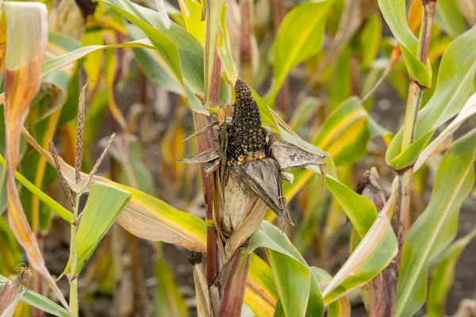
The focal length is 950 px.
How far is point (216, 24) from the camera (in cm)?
97.6
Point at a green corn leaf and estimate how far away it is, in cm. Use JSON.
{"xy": [97, 219], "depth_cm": 98.0}
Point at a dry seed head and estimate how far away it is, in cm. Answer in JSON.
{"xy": [80, 133], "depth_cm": 88.0}
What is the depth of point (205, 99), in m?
0.999
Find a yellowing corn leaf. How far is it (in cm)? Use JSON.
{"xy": [175, 231], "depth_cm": 108.0}
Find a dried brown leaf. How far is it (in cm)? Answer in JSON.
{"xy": [264, 183], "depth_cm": 93.0}
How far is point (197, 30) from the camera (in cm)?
107.0
